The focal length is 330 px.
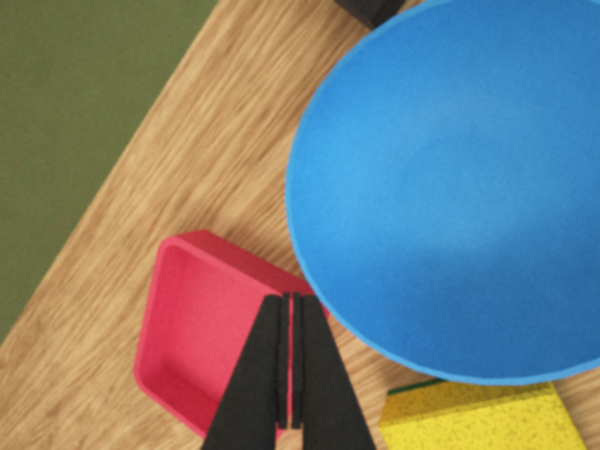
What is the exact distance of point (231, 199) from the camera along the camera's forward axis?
0.258 metres

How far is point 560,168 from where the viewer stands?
0.163 meters

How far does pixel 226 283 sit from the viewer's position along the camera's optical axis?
26.8 cm

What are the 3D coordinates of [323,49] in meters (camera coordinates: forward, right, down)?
(0.212, 0.015, -0.113)

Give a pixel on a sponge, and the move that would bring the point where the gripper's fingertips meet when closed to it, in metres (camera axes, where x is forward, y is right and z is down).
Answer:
(476,418), offset (0.068, 0.095, 0.074)

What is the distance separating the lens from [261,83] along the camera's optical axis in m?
0.233

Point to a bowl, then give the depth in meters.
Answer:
[504, 186], 0.178 meters

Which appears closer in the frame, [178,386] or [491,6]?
[491,6]

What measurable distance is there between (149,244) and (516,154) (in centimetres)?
28.9

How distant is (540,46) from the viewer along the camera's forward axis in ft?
0.463

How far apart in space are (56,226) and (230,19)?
65.18 inches

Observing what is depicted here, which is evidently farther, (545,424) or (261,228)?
(261,228)

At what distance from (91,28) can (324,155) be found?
148.6 cm

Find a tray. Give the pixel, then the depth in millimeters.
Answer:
(203, 321), 285 millimeters

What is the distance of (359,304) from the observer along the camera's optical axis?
0.183 meters

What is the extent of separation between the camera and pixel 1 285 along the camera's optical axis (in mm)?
1784

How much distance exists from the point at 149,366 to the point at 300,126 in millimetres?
256

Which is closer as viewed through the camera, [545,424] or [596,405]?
[545,424]

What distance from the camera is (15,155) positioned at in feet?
5.113

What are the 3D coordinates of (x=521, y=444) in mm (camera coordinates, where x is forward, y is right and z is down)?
(164, 111, 109)
